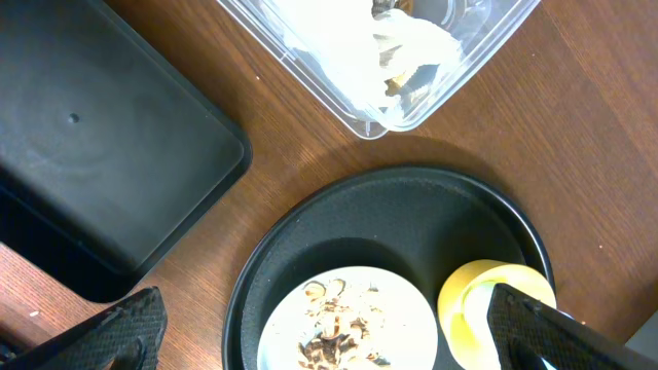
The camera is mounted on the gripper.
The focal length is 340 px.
Operator: With pixel x increasing to the right, is the shallow black rectangular tray @ (124, 153)'s x-coordinate minus the image centre's x positive or negative?
Robot: negative
Operator: If the photo were flipped horizontally, which side would the shallow black rectangular tray @ (124, 153) be on, left or right?
Robot: right
